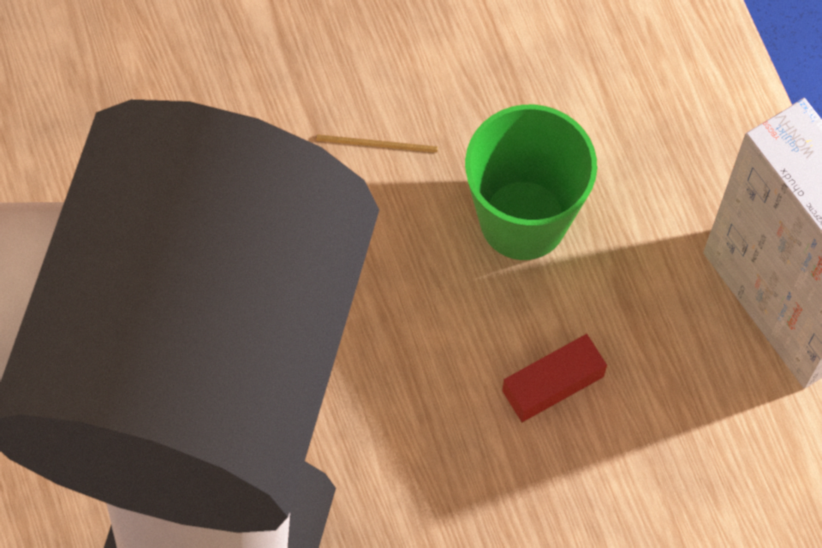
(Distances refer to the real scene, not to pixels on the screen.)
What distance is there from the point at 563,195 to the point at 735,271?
10.6 centimetres

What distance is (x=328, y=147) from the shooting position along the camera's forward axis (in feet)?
4.09

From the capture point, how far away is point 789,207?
3.530ft

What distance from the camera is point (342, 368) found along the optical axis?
1.20m

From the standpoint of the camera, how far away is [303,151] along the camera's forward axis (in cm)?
64.4

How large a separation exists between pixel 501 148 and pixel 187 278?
0.59 meters

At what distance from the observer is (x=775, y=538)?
1166mm

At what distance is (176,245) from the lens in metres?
0.62

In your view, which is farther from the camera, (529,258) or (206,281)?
(529,258)

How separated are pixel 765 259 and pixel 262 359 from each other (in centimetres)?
56.8

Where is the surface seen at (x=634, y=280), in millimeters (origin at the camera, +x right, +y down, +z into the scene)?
(126, 4, 1219)

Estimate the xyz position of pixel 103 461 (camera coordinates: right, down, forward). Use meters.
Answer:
(-0.091, 0.055, 0.641)

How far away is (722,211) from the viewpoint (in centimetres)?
116.2

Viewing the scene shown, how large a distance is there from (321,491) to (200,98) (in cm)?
35.0

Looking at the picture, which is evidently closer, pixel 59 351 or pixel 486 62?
pixel 59 351

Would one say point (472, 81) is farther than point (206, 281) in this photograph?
Yes

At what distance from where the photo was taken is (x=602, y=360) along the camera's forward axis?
1180 millimetres

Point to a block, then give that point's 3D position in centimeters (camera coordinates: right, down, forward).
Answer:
(554,378), at (7.8, 5.7, 117.6)
